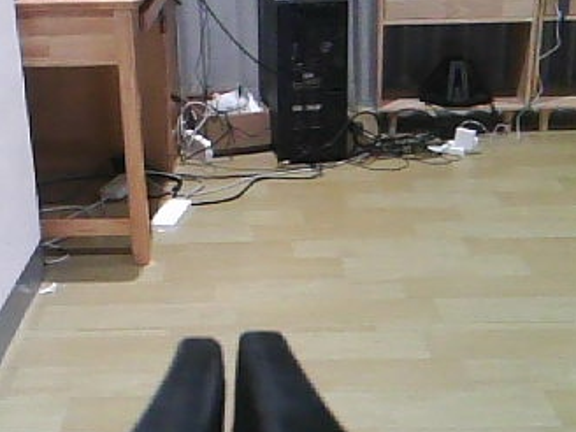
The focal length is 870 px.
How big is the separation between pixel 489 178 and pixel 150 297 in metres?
1.358

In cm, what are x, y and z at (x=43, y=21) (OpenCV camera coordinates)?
(-60.6, -48.1, 210.6)

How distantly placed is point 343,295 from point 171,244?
57.1 cm

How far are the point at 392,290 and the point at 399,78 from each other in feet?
5.573

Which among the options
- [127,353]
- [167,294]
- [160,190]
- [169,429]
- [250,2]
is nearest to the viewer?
[169,429]

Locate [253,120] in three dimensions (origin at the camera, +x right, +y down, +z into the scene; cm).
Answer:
(-12.8, -35.7, 323.2)

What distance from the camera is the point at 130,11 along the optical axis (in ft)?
6.924

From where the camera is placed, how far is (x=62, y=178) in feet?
9.886

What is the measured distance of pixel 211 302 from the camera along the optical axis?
84.91 inches

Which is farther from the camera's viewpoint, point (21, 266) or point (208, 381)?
point (21, 266)

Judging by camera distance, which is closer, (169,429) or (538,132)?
(169,429)

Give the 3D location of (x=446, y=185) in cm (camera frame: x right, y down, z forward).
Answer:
(52.8, -10.3, 294.9)

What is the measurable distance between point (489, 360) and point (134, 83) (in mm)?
1078

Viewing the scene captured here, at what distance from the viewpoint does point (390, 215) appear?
2.692 m

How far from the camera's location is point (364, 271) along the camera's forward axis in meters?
2.323

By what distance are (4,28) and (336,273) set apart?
1.034 meters

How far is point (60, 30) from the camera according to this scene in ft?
6.951

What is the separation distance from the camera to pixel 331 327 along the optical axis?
6.701 feet

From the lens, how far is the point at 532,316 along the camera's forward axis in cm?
210.3

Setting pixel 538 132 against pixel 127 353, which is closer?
pixel 127 353

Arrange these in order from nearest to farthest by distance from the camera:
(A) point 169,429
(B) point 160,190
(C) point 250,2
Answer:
(A) point 169,429, (B) point 160,190, (C) point 250,2

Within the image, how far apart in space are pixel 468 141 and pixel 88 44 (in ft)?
5.326

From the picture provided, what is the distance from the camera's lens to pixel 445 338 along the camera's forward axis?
2.000 metres
